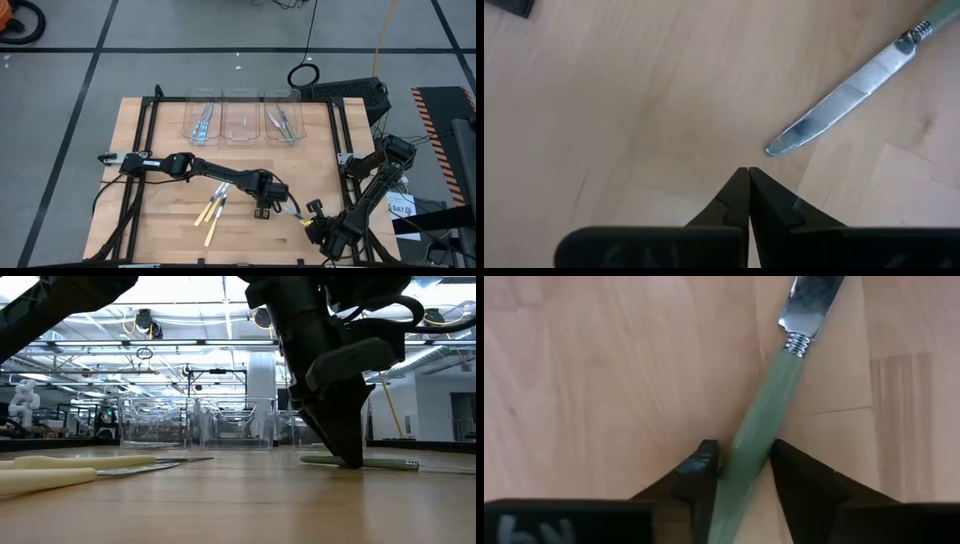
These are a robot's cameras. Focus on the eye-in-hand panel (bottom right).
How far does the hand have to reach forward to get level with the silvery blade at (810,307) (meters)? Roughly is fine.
Around 0.01m to go.

